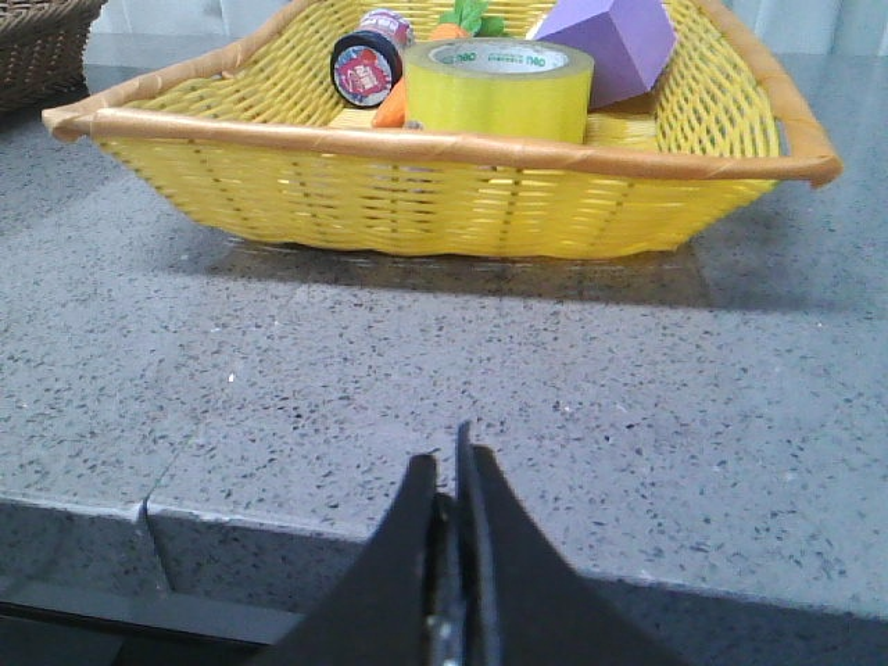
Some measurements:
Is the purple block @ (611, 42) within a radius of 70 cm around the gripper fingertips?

yes

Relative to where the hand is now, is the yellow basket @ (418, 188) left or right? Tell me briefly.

Left.

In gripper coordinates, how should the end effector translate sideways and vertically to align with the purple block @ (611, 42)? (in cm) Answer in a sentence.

In gripper coordinates, pointing the fingers straight at the purple block @ (611, 42) calls for a shift of 9.7 cm to the right and 8.0 cm up.

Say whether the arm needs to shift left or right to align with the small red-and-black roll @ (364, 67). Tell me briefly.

Looks like left.

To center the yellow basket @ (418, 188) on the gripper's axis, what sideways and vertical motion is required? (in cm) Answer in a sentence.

To center the yellow basket @ (418, 188) on the tool axis, the gripper moves 1.2 cm to the left and 2.5 cm up.

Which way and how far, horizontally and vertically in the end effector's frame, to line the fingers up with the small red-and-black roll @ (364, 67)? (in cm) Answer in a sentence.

The sideways and vertical offset from the gripper's axis to the small red-and-black roll @ (364, 67) is 5.7 cm to the left and 6.6 cm up.

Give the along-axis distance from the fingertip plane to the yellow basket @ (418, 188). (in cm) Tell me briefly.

Around 16.6 cm to go.

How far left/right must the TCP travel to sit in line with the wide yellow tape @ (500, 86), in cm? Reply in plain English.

Roughly 2.7 cm to the right for the wide yellow tape @ (500, 86).

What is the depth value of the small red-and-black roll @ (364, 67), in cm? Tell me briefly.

Looks like 46.4 cm.

